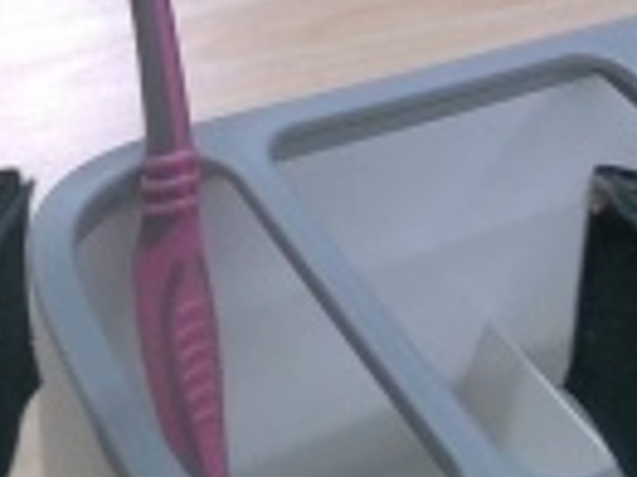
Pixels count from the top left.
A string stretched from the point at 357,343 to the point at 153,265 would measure 3.3 cm.
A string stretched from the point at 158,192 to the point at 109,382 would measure 3.4 cm.
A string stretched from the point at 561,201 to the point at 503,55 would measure 4.9 cm.
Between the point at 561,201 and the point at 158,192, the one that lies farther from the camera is the point at 561,201.
